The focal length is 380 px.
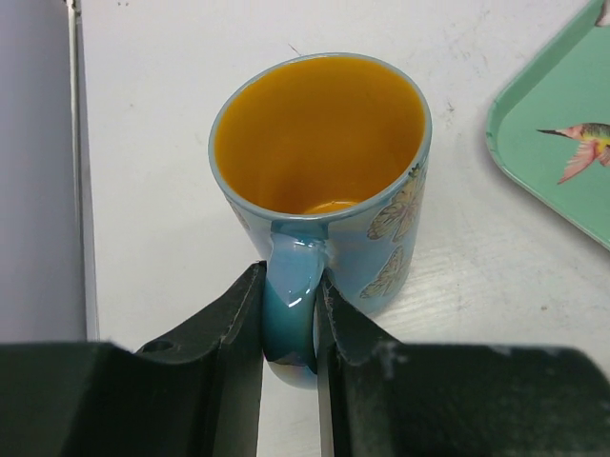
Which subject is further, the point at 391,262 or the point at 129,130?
the point at 129,130

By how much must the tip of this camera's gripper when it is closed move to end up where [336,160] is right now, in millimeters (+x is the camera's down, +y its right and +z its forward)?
(-55, 23, 48)

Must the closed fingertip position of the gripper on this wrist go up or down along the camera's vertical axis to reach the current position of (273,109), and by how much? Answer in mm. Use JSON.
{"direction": "up", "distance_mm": 72}

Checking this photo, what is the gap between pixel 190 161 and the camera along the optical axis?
0.29 m

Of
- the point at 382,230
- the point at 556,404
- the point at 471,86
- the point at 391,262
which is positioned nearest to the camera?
the point at 556,404

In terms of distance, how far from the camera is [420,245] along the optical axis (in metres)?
0.24

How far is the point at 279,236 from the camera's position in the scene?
12.8 centimetres

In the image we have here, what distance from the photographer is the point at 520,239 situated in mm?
232

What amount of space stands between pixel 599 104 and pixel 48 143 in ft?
1.45

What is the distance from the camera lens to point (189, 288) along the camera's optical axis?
0.27 meters

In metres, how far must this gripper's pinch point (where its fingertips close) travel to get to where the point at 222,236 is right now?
0.13

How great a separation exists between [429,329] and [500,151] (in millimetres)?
127

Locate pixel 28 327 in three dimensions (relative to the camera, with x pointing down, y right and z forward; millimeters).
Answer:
(70, -203, 274)

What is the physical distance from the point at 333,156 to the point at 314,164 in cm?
1.1

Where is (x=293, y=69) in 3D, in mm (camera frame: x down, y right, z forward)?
(-69, -4, 159)

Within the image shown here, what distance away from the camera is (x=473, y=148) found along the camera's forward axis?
25.4 cm

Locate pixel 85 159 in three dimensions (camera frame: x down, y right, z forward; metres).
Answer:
(-0.067, -0.198, 0.337)

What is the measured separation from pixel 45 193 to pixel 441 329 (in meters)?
0.34

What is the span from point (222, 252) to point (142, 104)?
0.16 m

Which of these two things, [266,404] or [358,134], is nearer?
[266,404]

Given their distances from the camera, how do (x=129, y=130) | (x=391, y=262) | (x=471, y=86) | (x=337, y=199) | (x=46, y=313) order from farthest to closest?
(x=129, y=130)
(x=46, y=313)
(x=471, y=86)
(x=337, y=199)
(x=391, y=262)

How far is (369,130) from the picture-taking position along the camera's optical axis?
0.18 meters

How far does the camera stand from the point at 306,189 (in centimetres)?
21.0

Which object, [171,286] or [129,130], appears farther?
[129,130]

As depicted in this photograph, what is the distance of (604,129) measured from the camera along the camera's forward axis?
23.7 cm

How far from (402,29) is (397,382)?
0.32 metres

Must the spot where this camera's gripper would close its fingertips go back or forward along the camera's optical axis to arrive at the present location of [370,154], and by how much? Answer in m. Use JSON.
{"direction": "forward", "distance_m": 0.037}
